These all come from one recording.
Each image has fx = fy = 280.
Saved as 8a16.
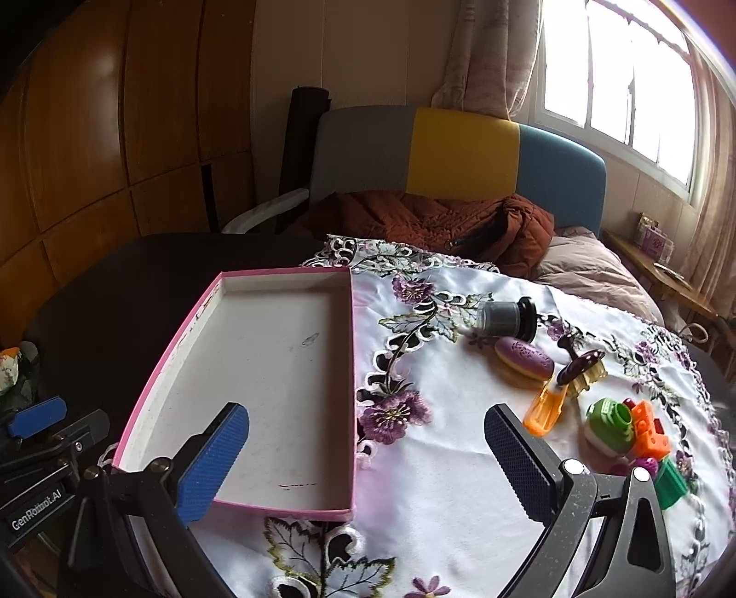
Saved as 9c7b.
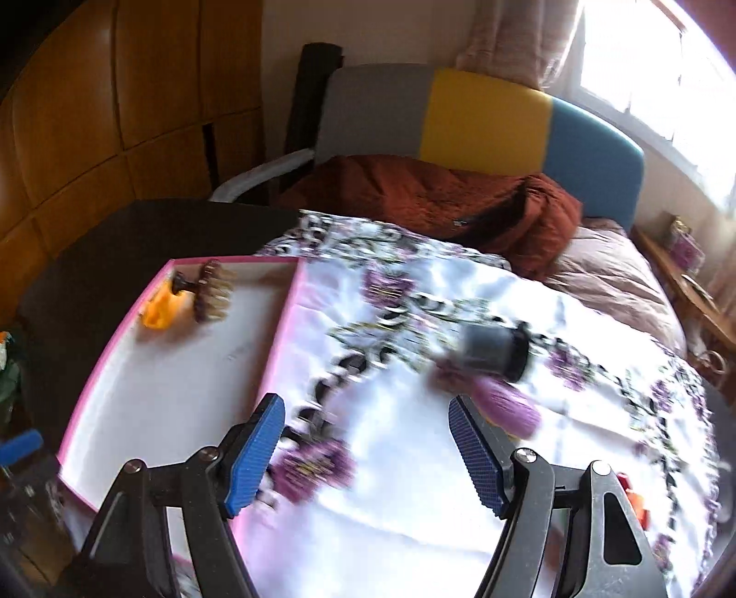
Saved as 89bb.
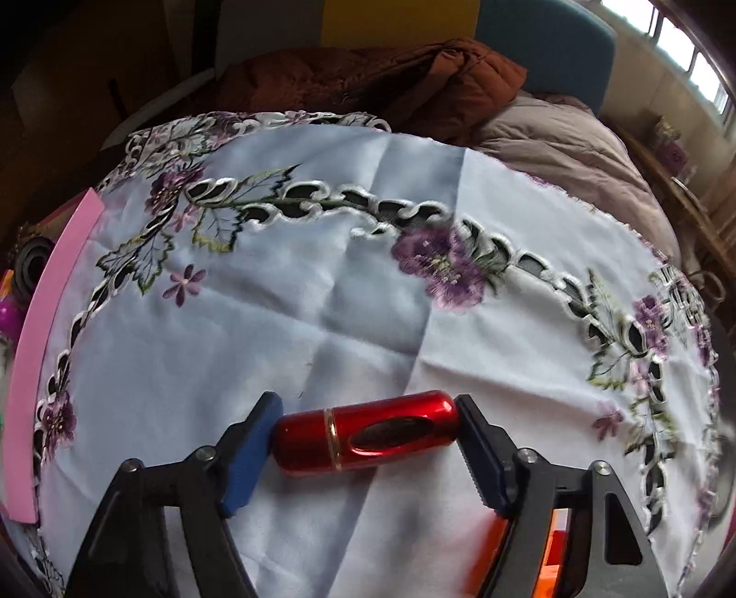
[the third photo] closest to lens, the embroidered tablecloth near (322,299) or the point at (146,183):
the embroidered tablecloth near (322,299)
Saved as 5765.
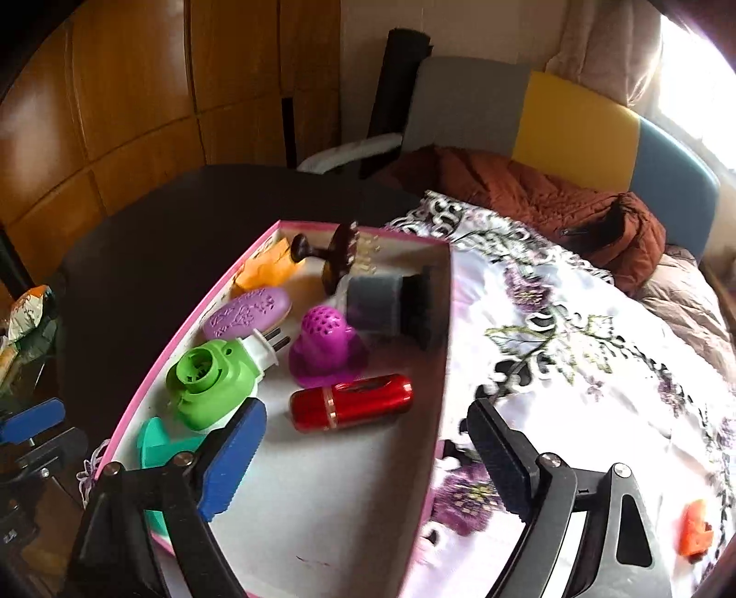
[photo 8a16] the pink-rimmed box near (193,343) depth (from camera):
27.4 cm
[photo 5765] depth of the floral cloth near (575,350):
20.1 cm
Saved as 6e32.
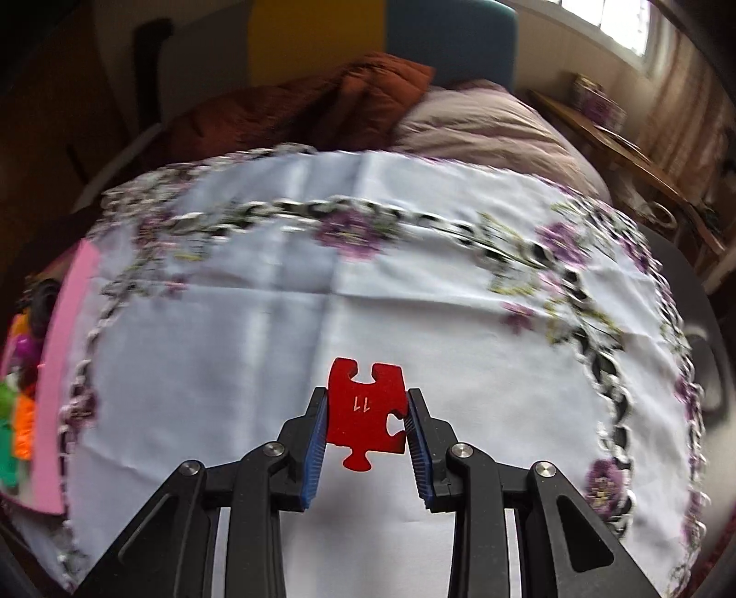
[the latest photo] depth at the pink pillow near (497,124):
33.4 cm
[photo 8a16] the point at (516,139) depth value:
69.6 cm
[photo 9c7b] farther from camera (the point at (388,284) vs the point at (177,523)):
the point at (388,284)
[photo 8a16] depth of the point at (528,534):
13.3 cm
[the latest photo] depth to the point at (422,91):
40.7 cm
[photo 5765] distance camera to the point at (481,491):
13.2 cm
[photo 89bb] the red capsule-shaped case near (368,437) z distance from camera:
9.3 cm
